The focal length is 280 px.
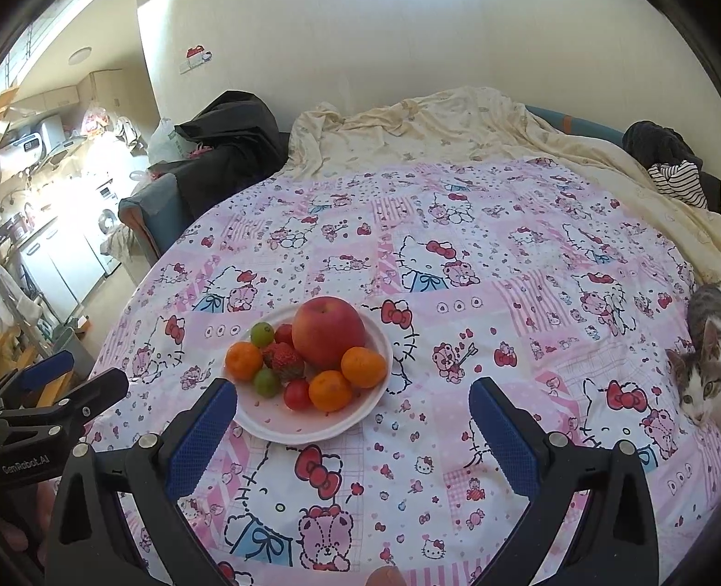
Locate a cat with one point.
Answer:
[703,358]

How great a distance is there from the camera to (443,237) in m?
0.460

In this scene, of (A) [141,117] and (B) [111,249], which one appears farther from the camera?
(A) [141,117]

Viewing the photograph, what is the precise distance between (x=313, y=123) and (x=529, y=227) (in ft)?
3.899

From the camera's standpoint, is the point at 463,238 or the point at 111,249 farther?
the point at 111,249

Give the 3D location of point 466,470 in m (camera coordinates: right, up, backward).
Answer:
(0.089, -0.146, -0.190)

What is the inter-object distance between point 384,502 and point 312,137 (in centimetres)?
139.9

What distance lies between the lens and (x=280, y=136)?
118.1 centimetres

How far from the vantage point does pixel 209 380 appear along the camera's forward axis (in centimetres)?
31.2

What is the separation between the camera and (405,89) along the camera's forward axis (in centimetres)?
122.8

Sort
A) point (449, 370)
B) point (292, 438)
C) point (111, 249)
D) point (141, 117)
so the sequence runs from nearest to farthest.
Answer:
point (292, 438)
point (449, 370)
point (111, 249)
point (141, 117)

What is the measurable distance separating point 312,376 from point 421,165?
0.779 m

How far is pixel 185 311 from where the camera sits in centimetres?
37.6

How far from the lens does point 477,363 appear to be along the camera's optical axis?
282 mm

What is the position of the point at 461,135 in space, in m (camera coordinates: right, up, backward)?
(0.450, 0.695, -1.063)

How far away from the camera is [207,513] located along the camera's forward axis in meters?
0.167

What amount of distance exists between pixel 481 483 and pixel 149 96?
3.458m

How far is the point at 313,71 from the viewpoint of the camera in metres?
1.154
